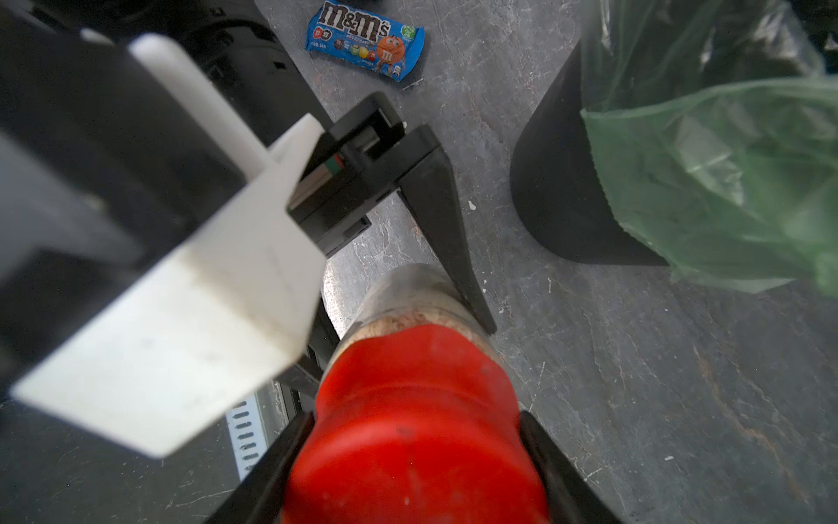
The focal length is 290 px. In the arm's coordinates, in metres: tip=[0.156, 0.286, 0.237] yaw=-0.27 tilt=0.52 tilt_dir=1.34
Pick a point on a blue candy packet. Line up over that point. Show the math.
Blue candy packet: pixel (364, 43)
Spot straight below the gripper: (412, 428)
Gap right in the picture: about -0.059 m
Gap up in the picture: about 0.286 m
Picture right, in the arm's axes = (cos(yaw), sin(yaw)) = (cos(-0.27), sin(-0.27)) = (0.964, -0.267)
Picture up, in the arm's axes = (-sin(yaw), cos(yaw)) = (0.267, 0.964)
Move = gap right * picture right + gap up * picture up = -0.059 * (0.964, -0.267) + 0.286 * (0.267, 0.964) = (0.019, 0.291) m
New position = tip + move = (0.156, 0.286) + (0.019, 0.291) = (0.175, 0.577) m
Length of the move = sqrt(0.019^2 + 0.291^2) = 0.292 m
Lined up before the move (within 0.02 m)? 0.292 >= 0.02, so no
